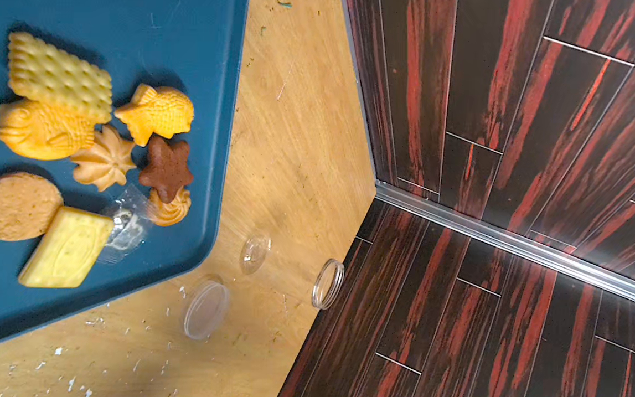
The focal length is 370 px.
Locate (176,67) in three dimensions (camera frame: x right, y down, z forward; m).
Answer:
(-0.106, -0.095, 0.352)

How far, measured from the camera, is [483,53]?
0.497m

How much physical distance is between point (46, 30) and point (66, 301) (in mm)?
175

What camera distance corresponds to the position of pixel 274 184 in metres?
0.532

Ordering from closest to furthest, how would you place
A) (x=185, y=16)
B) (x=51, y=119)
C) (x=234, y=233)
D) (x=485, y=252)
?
(x=51, y=119), (x=185, y=16), (x=234, y=233), (x=485, y=252)

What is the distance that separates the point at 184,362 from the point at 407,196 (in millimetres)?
619

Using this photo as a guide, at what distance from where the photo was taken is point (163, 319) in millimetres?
426

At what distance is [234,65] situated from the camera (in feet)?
1.279

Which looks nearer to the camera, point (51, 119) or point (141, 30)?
point (51, 119)

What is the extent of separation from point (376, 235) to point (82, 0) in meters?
0.735

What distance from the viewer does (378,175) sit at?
0.932 m

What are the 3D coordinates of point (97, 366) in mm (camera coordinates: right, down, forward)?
(-190, 144, 370)

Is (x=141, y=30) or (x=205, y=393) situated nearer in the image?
(x=141, y=30)

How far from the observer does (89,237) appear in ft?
0.999

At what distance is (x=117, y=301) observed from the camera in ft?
1.212

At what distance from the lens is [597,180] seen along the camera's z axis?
537mm

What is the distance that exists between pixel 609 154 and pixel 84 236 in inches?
24.55
